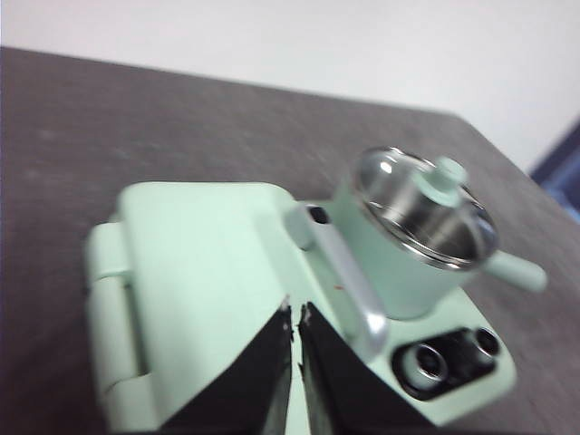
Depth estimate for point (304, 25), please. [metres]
0.725
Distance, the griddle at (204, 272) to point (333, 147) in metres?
0.457
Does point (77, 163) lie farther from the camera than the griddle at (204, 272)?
Yes.
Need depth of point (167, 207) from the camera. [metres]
0.342
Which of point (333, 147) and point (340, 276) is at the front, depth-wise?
point (340, 276)
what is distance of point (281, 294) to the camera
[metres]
0.318
